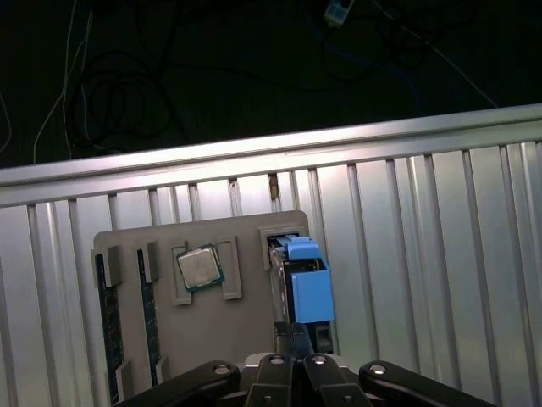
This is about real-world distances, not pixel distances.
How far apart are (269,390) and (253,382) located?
1.4 centimetres

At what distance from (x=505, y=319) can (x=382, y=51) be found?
1086 millimetres

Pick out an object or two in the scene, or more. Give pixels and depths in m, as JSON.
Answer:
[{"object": "grey tray", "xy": [246, 338], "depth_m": 0.322}, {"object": "disk", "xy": [309, 292], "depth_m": 0.174}]

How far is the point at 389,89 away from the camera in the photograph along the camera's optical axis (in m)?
1.181

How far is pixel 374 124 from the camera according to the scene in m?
0.337

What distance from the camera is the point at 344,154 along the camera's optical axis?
0.337m

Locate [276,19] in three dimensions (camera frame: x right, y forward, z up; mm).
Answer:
(19, 1164, 661)

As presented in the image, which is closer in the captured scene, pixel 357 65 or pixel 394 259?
pixel 394 259

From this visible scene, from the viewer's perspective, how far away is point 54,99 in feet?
3.782

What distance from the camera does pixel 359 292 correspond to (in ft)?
1.099

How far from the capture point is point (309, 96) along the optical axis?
1.170 m

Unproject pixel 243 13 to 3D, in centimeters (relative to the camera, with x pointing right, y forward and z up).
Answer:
(-9.6, 115.9, 67.9)

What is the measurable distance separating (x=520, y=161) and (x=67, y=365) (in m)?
0.501

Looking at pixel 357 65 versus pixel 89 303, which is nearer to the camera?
pixel 89 303

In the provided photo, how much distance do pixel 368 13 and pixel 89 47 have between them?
98.9 cm

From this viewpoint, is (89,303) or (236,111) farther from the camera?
(236,111)

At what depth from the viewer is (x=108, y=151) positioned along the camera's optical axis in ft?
3.786

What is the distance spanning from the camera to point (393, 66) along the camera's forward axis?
46.54 inches
